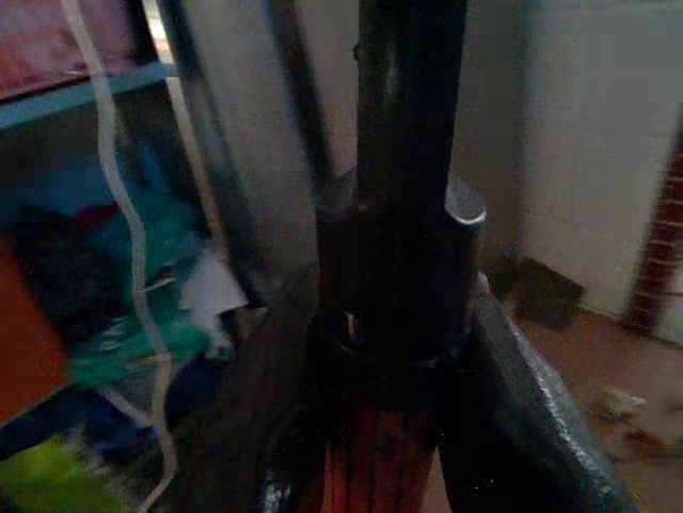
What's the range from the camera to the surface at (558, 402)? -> It's roughly 5.9cm from the lens.
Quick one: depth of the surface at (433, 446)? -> Close to 7.4cm.
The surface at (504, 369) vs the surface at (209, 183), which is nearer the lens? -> The surface at (504, 369) is in front.
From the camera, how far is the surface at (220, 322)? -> Approximately 70.1cm.
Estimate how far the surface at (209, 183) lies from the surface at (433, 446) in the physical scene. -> About 70.7cm apart.
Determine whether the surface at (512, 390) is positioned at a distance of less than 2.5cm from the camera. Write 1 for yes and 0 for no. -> 0
